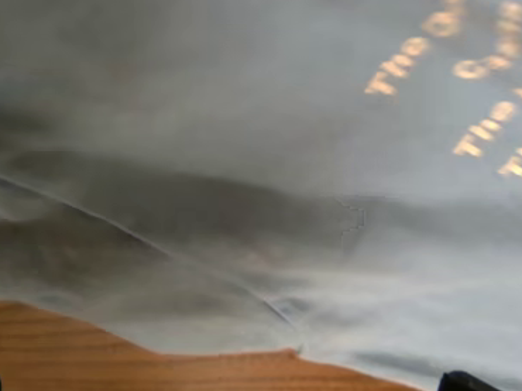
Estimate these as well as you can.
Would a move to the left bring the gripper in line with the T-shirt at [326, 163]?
No.
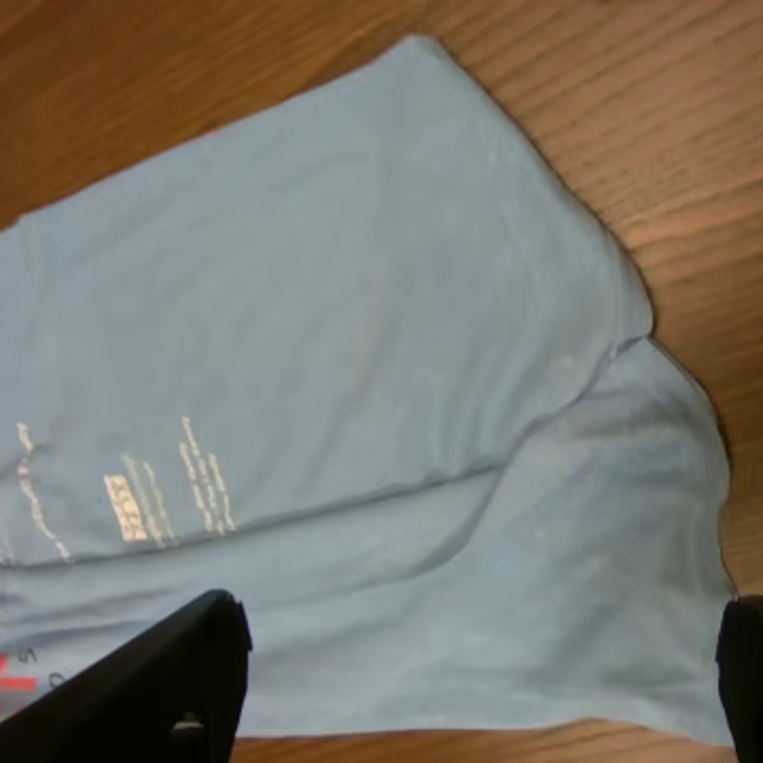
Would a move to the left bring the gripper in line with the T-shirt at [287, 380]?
Yes.
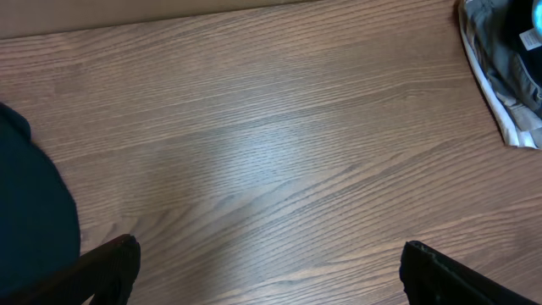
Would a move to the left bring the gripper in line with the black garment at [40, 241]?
Yes.
